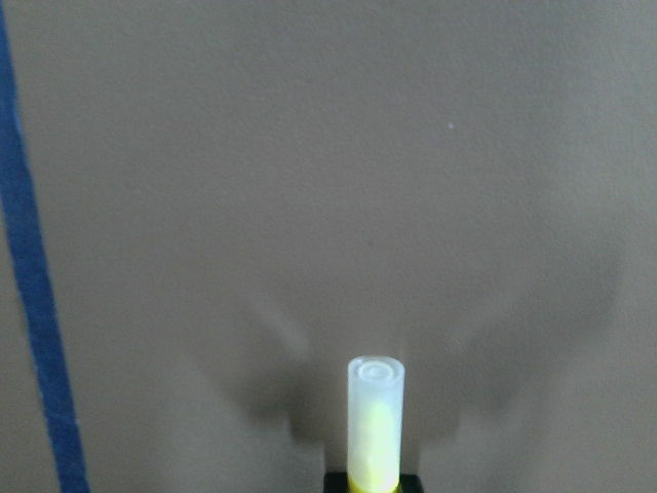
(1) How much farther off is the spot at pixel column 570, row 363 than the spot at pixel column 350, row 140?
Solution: 0.8 inches behind.
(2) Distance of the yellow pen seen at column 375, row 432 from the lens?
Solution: Depth: 5.4 inches.
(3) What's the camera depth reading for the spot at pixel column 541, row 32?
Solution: It's about 4.7 inches away.
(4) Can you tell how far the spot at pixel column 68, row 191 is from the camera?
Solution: About 5.1 inches from the camera.
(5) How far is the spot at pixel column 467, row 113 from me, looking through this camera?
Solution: Roughly 4.9 inches.
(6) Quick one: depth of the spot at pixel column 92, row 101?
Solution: Close to 4.8 inches.
